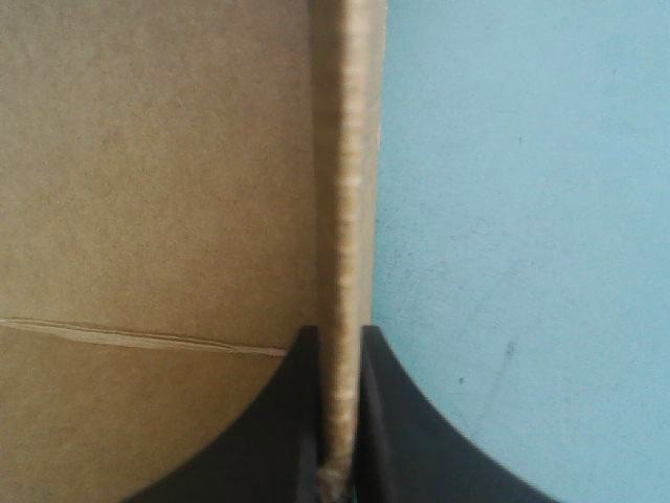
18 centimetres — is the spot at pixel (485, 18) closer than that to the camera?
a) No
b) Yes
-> a) No
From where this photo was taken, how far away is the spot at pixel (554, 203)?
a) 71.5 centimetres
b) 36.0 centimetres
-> b) 36.0 centimetres
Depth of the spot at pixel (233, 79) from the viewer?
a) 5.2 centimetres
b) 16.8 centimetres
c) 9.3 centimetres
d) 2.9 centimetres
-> b) 16.8 centimetres
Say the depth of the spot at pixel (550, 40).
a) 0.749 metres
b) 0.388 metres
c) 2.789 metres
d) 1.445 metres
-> b) 0.388 metres
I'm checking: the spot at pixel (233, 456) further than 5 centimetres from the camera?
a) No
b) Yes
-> b) Yes
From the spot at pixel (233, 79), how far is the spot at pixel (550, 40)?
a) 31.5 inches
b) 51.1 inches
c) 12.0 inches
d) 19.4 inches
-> c) 12.0 inches
